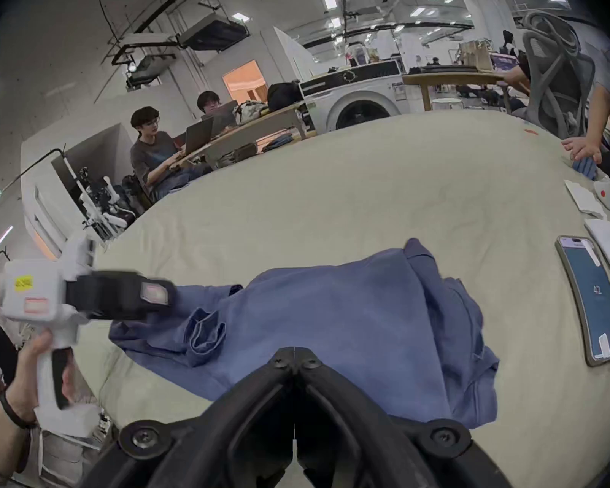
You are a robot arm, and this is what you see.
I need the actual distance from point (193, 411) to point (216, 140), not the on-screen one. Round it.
about 54 inches
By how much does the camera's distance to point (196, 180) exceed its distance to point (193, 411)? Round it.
about 41 inches
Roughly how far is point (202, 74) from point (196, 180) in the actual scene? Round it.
about 230 inches
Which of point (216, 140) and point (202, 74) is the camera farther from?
point (202, 74)
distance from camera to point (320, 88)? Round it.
about 40 inches
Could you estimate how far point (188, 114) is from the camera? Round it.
about 189 inches
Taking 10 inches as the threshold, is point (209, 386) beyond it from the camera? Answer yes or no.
no
